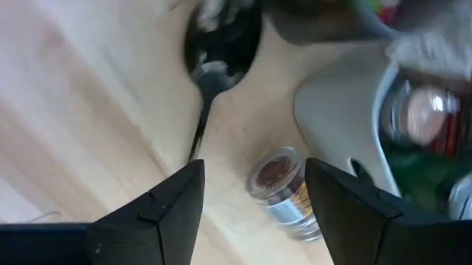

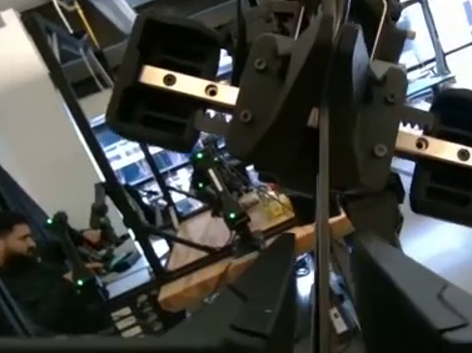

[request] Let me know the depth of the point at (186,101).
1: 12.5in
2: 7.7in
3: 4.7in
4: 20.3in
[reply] 2
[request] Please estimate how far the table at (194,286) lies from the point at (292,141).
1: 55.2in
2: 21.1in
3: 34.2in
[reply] 1
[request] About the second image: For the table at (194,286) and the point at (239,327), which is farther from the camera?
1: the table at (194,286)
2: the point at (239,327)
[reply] 1
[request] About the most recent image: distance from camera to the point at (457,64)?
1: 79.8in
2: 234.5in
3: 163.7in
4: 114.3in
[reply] 3
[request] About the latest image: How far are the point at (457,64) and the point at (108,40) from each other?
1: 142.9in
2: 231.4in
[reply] 1
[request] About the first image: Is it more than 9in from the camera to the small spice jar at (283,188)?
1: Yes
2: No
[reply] 2
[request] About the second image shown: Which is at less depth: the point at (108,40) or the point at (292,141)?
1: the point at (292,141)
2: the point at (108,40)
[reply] 1
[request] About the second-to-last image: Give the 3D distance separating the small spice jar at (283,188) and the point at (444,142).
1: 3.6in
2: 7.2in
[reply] 1
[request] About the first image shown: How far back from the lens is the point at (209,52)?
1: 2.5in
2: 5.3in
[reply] 2
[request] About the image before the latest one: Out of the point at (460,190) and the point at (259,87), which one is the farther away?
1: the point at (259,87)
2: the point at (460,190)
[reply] 1
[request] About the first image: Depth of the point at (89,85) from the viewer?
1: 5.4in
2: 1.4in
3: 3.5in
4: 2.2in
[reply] 1
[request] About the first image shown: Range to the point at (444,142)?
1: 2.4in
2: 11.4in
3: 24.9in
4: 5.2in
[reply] 4
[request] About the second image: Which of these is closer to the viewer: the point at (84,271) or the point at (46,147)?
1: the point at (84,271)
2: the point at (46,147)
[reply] 1
